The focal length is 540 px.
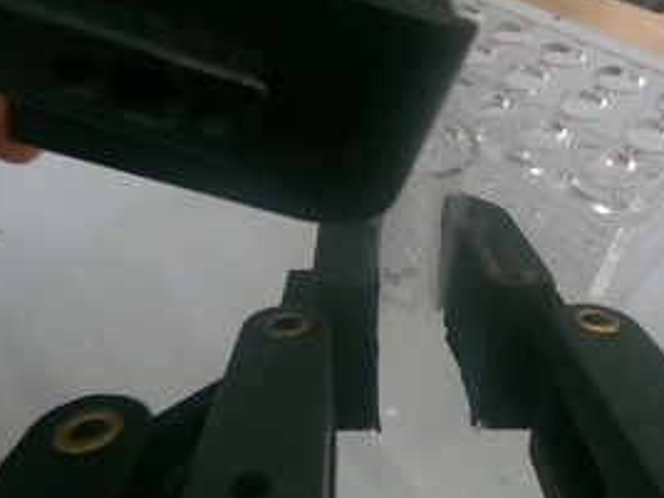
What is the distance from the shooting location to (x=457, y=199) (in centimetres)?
7.8

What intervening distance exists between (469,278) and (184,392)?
0.458 ft

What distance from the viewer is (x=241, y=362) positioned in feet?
0.21

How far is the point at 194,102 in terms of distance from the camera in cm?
4.8

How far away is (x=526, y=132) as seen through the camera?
169 millimetres

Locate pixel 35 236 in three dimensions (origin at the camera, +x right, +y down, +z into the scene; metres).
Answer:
(-0.131, -0.006, 0.249)

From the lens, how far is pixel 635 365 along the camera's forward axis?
0.202 ft

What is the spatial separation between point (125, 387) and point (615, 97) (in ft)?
0.65

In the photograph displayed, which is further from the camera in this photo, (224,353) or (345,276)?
(224,353)

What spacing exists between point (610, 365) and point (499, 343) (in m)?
0.02

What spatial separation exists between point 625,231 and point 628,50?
0.25 metres

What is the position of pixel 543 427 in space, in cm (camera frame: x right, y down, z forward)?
(3.1, 2.6, 7.6)

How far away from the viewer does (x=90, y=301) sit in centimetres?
22.3

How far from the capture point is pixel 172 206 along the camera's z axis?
25.8cm

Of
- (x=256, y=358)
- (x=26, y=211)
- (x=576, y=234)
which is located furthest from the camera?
(x=26, y=211)

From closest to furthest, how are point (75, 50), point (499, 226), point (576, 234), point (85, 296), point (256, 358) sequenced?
point (75, 50) → point (256, 358) → point (499, 226) → point (576, 234) → point (85, 296)

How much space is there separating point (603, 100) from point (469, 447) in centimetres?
12.5

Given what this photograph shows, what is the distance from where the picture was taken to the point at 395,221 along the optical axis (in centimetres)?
8.4

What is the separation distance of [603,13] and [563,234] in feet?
1.11

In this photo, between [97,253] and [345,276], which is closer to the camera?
[345,276]

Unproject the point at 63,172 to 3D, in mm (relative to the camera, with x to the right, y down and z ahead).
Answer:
(-134, -39, 279)

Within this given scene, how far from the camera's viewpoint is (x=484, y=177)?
0.18 metres

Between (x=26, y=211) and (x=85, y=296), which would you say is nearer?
(x=85, y=296)
